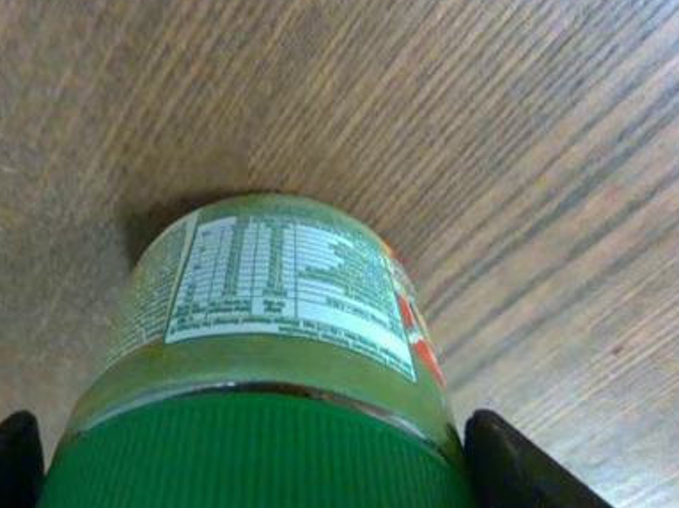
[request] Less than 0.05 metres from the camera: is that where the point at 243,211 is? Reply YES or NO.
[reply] NO
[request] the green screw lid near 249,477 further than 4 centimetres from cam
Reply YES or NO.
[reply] YES
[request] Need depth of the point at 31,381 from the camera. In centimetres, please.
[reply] about 14.8 centimetres
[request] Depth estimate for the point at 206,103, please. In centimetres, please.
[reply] about 11.2 centimetres
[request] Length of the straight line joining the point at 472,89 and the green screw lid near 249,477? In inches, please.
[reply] about 3.3 inches
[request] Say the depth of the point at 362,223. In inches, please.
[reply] about 5.0 inches
